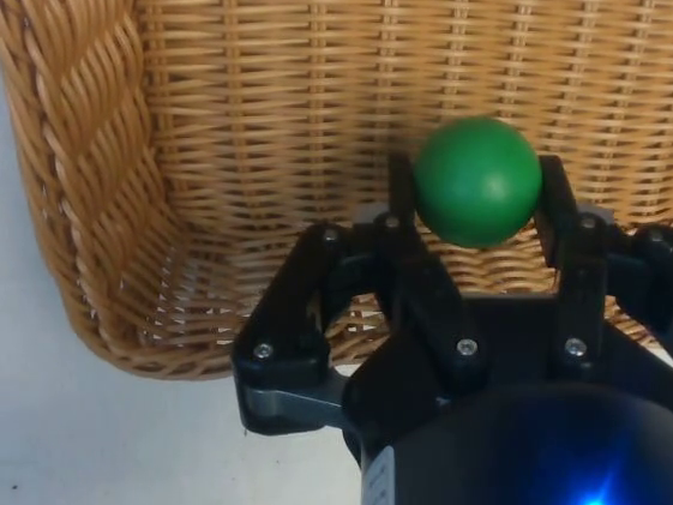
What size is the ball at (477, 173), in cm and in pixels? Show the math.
Actual size ≈ 3.6 cm
Edge pixels: (473, 118), (483, 247)
Size in the image = √((483 − 473)² + (247 − 118)²) = 129 px
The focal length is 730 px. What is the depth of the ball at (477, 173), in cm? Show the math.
Depth = focal length × actual size / size in the image = 730 × 3.6 / 129 = 20.4 cm
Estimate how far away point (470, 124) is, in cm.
20.5
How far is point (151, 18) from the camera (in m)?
0.250
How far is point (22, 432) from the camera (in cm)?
35.0
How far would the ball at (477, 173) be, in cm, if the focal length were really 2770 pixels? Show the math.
Depth = focal length × actual size / size in the image = 2770 × 3.6 / 129 = 77.3 cm
